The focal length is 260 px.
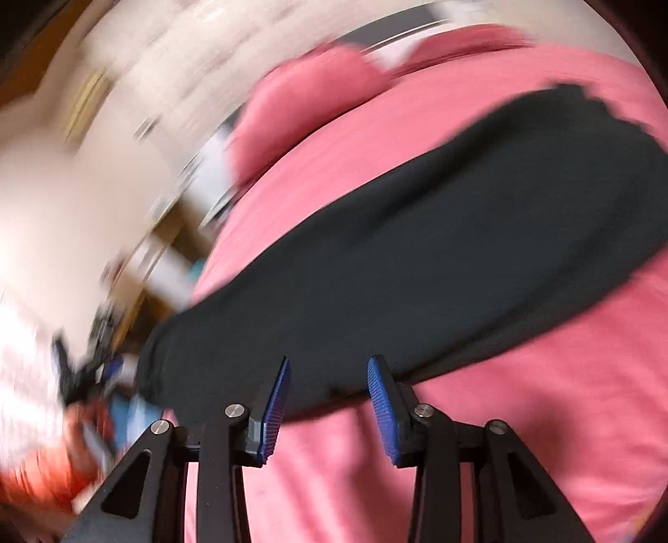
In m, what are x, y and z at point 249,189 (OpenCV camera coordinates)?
(-0.321, -0.419, 0.976)

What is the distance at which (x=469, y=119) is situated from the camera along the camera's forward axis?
28.8cm

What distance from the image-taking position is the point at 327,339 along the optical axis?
19.6 centimetres

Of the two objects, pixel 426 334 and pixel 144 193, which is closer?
pixel 426 334

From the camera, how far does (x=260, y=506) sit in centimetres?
15.2

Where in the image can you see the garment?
(417, 249)

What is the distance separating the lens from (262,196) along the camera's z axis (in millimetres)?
708

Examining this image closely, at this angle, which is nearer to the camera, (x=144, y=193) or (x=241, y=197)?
(x=241, y=197)

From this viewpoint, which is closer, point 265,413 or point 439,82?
point 265,413

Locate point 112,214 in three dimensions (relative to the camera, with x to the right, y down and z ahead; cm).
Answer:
(-202.4, -71.7, 172.6)

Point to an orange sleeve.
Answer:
(33,471)

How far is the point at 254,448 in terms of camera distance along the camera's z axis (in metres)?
0.065

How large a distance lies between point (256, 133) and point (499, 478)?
115.9 cm

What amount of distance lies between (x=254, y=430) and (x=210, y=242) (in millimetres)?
2376

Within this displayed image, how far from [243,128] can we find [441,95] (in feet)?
2.767

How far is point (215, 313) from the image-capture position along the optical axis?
1.109 ft

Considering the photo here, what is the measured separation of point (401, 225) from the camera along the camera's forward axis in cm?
21.2

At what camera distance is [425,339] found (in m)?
0.150

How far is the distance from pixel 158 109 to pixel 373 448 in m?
2.376
